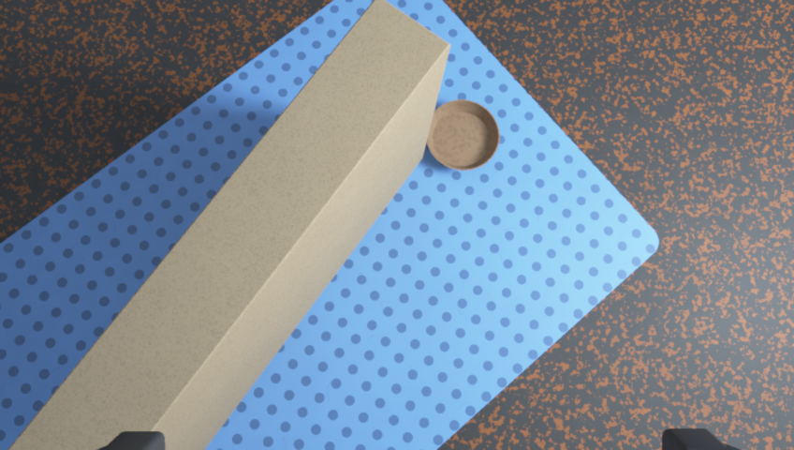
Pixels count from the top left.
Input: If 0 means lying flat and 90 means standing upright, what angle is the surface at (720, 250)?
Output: 0°
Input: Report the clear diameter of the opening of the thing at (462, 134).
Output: 5.2 cm
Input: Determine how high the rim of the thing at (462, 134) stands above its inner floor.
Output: 0.9 cm
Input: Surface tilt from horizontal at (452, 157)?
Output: 1°
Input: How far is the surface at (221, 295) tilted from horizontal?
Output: 0°
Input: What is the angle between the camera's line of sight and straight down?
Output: 12°
